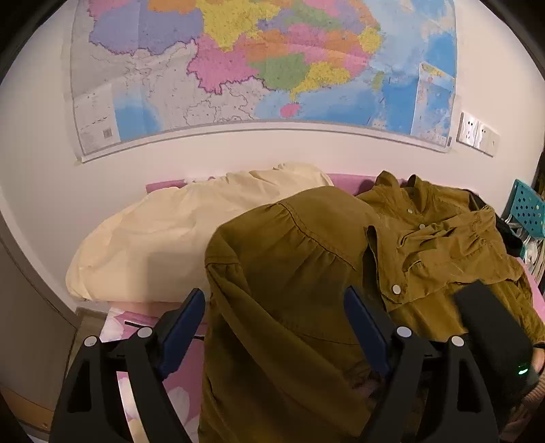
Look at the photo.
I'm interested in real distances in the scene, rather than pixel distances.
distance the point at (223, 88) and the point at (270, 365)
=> 0.37m
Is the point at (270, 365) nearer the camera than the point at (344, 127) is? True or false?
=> True
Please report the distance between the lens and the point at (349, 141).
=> 0.35m
